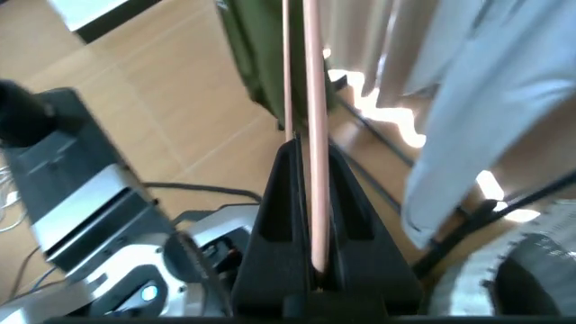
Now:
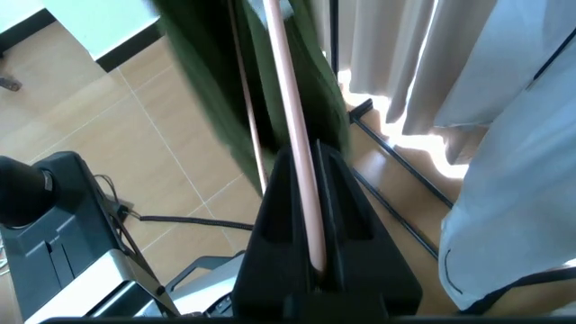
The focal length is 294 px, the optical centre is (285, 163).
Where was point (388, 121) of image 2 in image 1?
[363, 94]
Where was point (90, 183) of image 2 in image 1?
[88, 113]
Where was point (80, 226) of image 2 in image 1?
[81, 147]
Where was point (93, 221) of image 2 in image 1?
[92, 143]
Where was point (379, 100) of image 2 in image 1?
[354, 75]
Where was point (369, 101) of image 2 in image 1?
[345, 76]
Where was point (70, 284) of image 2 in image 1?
[74, 193]
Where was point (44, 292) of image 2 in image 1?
[49, 201]
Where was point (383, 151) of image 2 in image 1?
[357, 123]
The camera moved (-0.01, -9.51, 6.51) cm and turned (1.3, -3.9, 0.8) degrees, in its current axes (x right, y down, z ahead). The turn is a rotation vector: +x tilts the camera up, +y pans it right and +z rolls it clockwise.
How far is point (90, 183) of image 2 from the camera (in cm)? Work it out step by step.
In image 1: (88, 113)
Lens distortion: small
Without the rotation = (88, 113) rotated by (-1.3, 3.9, -0.8) degrees = (116, 124)
Disparity in y = 124 - 183 = -59 px
Pixels from centre = 124 - 163 = -39 px
Depth = (focal length × move down - pixels from centre × move ahead) / disparity = (294 × (-9.51) - (-39) × 6.51) / (-59) = (-2795.94 - (-253.89)) / (-59) = -2542.05 / (-59) = 43.1 cm
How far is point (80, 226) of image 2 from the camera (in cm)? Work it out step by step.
In image 1: (81, 147)
Lens distortion: small
Without the rotation = (81, 147) rotated by (-1.3, 3.9, -0.8) degrees = (109, 157)
Disparity in y = 157 - 226 = -69 px
Pixels from centre = 157 - 163 = -6 px
Depth = (focal length × move down - pixels from centre × move ahead) / disparity = (294 × (-9.51) - (-6) × 6.51) / (-69) = (-2795.94 - (-39.06)) / (-69) = -2756.88 / (-69) = 40.0 cm
